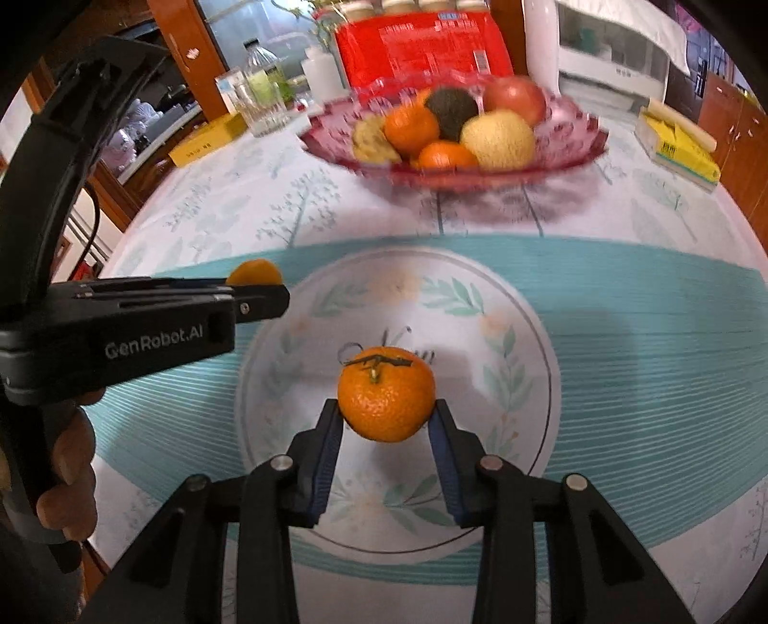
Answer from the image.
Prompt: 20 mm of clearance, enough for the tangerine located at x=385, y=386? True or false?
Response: False

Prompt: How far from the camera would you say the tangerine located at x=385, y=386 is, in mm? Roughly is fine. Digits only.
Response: 105

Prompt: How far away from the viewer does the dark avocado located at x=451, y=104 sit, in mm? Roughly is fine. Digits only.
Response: 209

